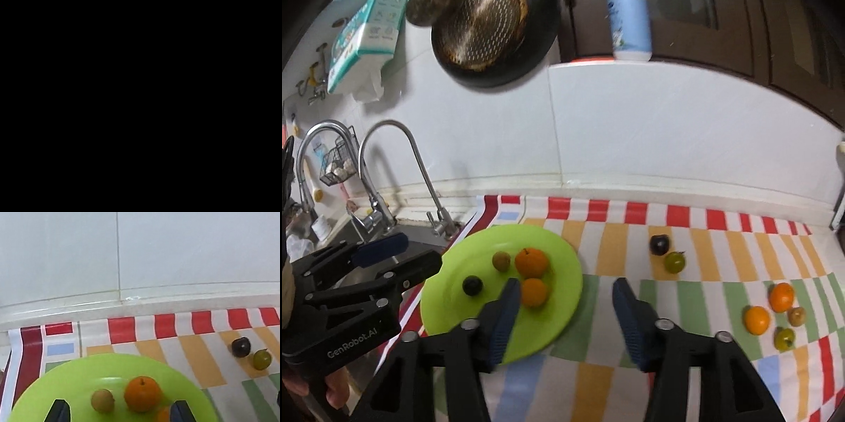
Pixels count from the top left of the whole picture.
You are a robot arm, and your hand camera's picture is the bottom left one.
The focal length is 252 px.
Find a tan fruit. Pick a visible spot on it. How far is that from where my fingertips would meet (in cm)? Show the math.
Where the fingertips would meet: at (119, 408), depth ≈ 13.1 cm
Tan fruit: at (103, 401), depth ≈ 26.1 cm
Forward = object depth − fingertip depth = 26.1 − 13.1 = 13.0 cm
Right of the fingertips ≈ -1.8 cm
Down from the fingertips ≈ 2.8 cm
Total distance = √(forward² + right² + down²) = √(13.0² + (-1.8)² + 2.8²) = 13.4 cm
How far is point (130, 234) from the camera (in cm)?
32.8
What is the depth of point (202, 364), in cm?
33.6
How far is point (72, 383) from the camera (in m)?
0.30
